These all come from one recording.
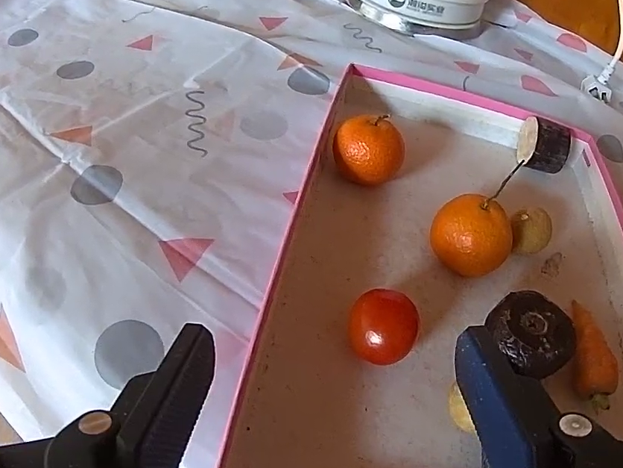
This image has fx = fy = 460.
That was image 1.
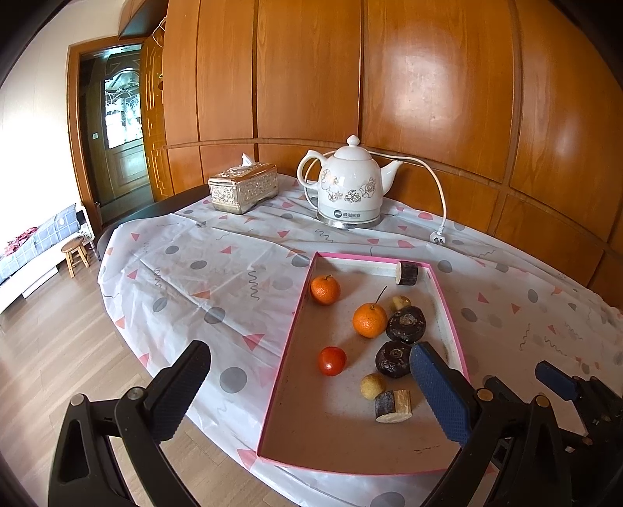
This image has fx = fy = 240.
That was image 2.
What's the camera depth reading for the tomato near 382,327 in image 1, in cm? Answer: Close to 16.9 centimetres.
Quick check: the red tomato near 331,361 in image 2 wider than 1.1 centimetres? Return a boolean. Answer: True
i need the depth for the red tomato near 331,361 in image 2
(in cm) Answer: Looks like 21.9 centimetres.
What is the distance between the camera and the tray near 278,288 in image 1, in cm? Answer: It's roughly 17.8 centimetres from the lens.
